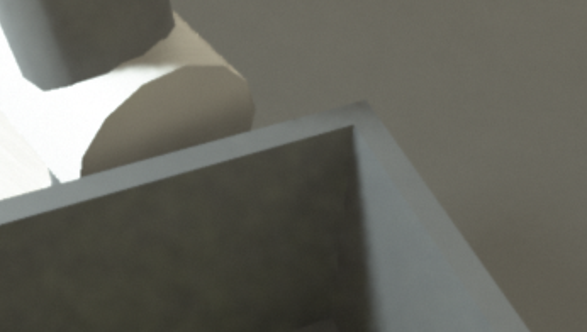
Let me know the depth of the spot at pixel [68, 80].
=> Roughly 48.1cm.
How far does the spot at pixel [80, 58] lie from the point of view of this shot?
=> Roughly 47.1cm.
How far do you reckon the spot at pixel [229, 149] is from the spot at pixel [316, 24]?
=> Roughly 155.0cm.
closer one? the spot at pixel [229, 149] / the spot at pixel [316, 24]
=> The spot at pixel [229, 149].
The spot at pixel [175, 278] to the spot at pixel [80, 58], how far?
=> Roughly 12.6cm.
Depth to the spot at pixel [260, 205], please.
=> Roughly 51.6cm.
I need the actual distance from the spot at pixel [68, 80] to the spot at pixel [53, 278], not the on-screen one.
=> Roughly 9.3cm.
